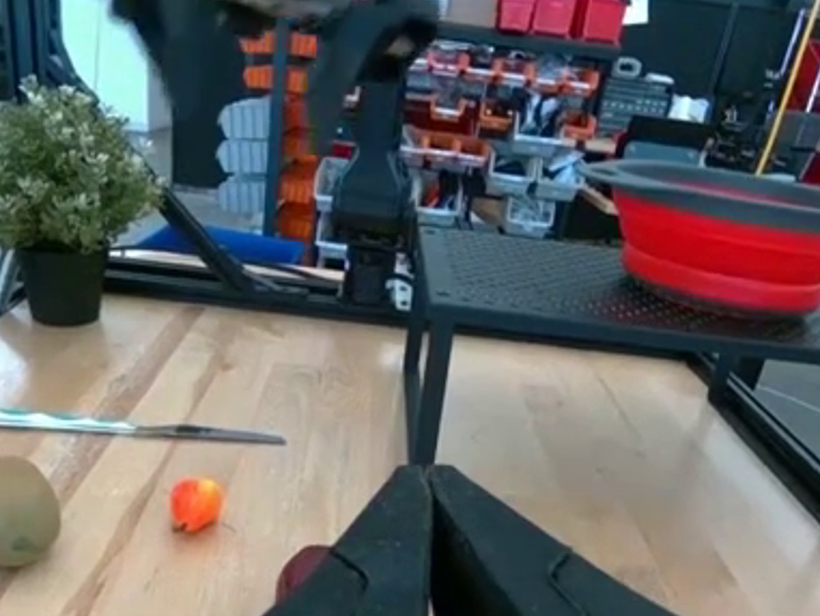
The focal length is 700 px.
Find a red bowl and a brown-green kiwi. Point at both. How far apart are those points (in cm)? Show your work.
Red bowl: at (741, 240), depth ≈ 43.3 cm
Brown-green kiwi: at (9, 502), depth ≈ 36.3 cm
Difference across the image ≈ 45.0 cm
Depth difference = 43.3 - 36.3 = 7.0 cm
Distance = sqrt(difference across the image^2 + depth difference^2) = sqrt(45.0^2 + 7.0^2) = 45.5 cm
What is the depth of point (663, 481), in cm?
53.9
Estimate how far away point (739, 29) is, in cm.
410.4
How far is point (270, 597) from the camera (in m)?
0.379
